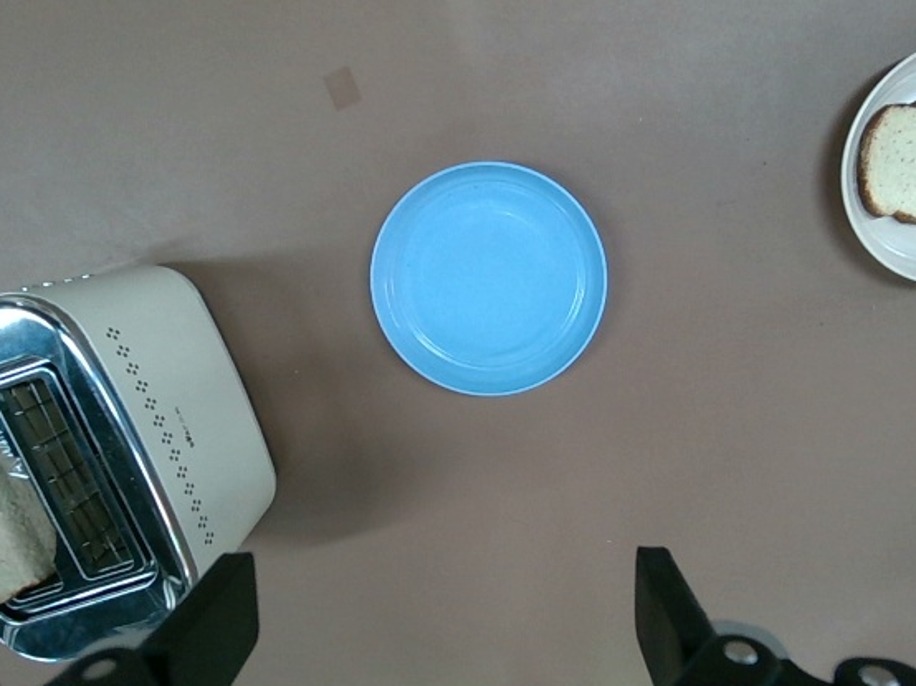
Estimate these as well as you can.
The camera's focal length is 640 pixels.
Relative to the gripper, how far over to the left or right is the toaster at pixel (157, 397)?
The lateral move that lines the hand up with the toaster at pixel (157, 397) is 22.2 cm left.
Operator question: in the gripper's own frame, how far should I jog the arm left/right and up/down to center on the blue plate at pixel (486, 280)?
To line the gripper up with the blue plate at pixel (486, 280) in its own frame, it should move 0.6 cm right and 6.3 cm up.
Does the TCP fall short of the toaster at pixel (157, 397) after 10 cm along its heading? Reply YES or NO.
YES
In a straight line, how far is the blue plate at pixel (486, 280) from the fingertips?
Distance from the claw tips to the blue plate at pixel (486, 280) is estimated at 40.0 cm.
